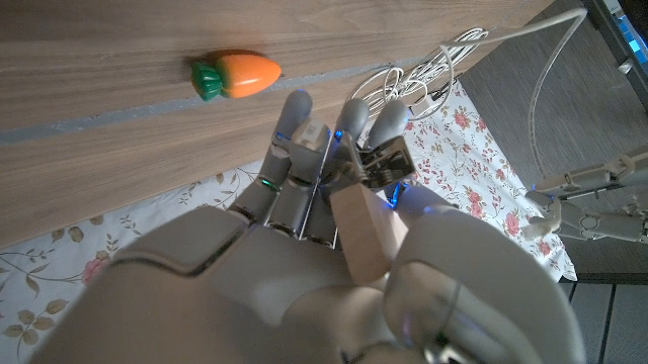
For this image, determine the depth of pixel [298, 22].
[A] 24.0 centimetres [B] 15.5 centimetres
[A]
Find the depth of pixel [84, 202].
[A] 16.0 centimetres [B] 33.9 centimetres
[B]
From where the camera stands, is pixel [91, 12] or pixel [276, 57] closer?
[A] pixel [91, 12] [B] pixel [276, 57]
[A]
